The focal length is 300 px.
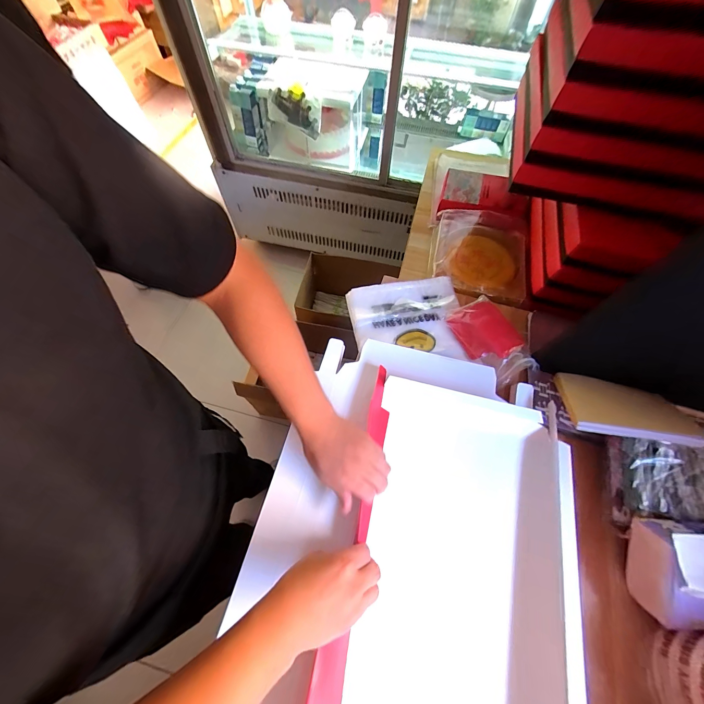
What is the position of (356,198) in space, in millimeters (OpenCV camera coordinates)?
(18, -627, 1216)

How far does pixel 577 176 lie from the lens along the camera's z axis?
0.460 metres

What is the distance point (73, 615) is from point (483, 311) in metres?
0.577

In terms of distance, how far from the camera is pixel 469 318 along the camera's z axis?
50.8 cm

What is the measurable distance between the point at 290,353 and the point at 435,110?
1.647 m

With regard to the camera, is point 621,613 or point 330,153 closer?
point 621,613

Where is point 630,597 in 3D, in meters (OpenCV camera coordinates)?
(0.349, 0.307, 0.373)

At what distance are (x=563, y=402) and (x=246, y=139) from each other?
1441 mm

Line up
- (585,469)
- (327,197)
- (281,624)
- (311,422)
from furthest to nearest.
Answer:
(327,197) > (585,469) > (311,422) > (281,624)

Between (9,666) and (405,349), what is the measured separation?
0.469m

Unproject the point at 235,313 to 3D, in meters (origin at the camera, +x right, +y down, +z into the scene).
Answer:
(-0.123, -0.041, 0.315)

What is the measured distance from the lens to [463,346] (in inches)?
20.14

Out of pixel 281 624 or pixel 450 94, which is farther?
pixel 450 94

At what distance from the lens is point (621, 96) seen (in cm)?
36.0

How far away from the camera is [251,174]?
1234 mm

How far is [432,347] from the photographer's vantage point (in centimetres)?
52.4

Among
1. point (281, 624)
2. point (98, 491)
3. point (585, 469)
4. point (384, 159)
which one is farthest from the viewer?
point (384, 159)

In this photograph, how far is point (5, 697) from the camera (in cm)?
17.5

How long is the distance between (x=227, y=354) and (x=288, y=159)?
849 millimetres

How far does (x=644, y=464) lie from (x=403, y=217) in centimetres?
111.4

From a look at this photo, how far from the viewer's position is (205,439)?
0.370 meters

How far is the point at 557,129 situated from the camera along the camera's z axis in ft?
1.373

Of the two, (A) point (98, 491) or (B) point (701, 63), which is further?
(B) point (701, 63)
